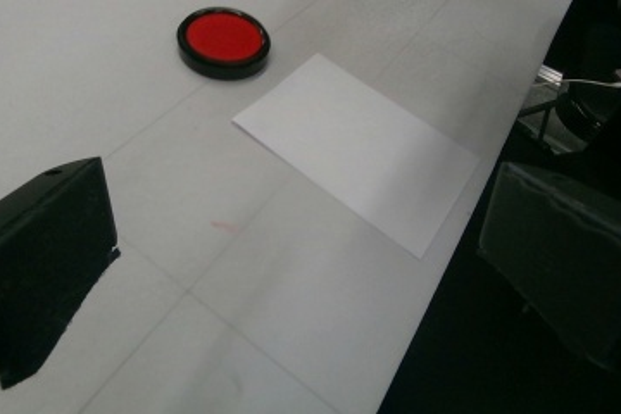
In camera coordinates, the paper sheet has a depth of 25.7cm.
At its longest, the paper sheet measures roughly 14.8cm.
